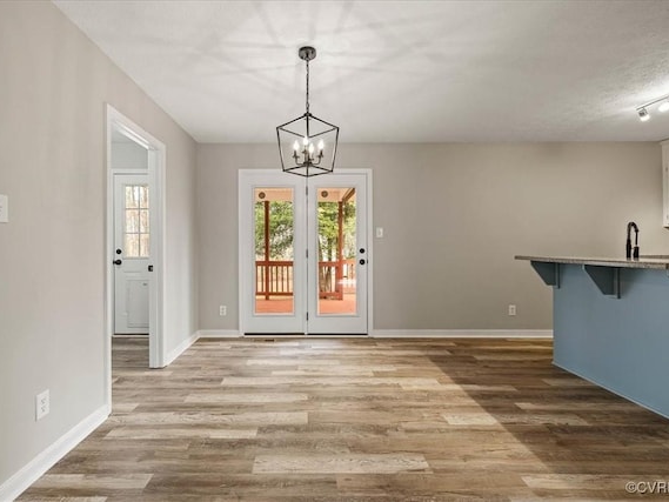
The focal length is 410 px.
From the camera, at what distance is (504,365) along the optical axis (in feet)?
13.1

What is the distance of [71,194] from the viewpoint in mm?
2347

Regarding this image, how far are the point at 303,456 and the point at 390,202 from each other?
3595mm

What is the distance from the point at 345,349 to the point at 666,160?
4589 mm

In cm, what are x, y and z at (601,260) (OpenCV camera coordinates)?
(192, 7, 304)

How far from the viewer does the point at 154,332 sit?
3.85 metres

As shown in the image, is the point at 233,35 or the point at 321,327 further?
the point at 321,327

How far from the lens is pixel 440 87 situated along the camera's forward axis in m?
3.49

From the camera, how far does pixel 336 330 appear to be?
5276mm

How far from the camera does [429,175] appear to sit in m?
5.27

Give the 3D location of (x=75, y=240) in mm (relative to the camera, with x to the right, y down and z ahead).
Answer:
(-1520, -62, 2388)

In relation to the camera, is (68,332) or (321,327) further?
(321,327)

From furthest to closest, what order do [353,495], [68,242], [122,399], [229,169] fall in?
[229,169]
[122,399]
[68,242]
[353,495]

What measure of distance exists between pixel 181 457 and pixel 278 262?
10.6ft

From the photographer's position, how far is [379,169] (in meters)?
5.24

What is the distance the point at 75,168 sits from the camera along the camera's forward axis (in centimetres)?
241

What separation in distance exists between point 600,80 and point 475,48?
132cm

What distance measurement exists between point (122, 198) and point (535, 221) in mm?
5311

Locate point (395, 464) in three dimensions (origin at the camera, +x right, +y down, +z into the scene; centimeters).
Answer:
(31, 110, 213)

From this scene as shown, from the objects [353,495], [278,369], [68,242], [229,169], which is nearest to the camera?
[353,495]

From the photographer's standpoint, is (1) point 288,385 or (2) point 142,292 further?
(2) point 142,292

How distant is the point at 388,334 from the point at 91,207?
12.2 feet

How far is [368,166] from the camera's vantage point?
5.24 m
